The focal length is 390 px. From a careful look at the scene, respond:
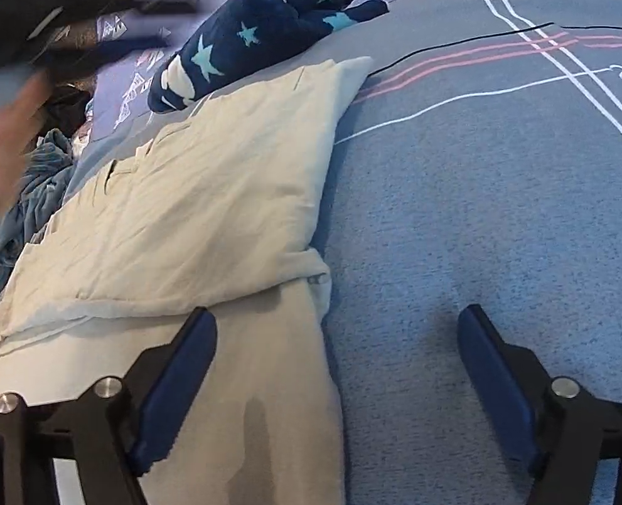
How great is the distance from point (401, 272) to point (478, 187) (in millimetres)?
49

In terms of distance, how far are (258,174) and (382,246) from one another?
9.7cm

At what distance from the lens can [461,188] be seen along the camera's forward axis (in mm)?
149

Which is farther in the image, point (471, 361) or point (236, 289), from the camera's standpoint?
point (236, 289)

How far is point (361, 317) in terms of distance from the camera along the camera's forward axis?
0.448 feet

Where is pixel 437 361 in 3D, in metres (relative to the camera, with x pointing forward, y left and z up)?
(0.114, -0.039, -0.035)

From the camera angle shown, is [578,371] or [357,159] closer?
[578,371]

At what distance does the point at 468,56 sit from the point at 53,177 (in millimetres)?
1078

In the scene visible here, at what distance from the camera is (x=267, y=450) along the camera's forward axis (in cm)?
11.5

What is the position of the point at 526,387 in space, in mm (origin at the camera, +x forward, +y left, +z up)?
(73, -47, -32)

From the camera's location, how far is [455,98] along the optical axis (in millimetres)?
183

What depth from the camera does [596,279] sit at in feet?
0.331

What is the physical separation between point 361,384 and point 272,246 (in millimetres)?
70

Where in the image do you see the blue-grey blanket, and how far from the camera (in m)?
[525, 219], 0.127 m

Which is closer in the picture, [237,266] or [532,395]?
[532,395]

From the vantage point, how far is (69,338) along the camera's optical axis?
0.756 ft

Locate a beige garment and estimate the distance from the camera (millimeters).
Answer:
(211, 187), 234 millimeters

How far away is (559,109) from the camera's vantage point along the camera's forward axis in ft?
0.486

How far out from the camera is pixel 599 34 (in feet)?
0.572
